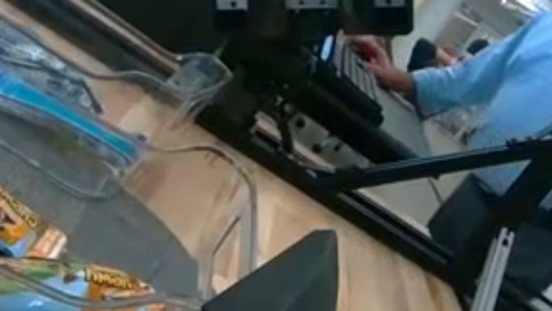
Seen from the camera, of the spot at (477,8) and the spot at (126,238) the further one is the spot at (477,8).
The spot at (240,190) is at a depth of 47.7 centimetres.
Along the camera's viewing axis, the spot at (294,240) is 46.8 centimetres out.
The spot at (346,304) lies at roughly 44.1 centimetres from the camera.
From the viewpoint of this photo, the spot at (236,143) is 54.9 centimetres away.
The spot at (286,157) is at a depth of 56.8 centimetres.
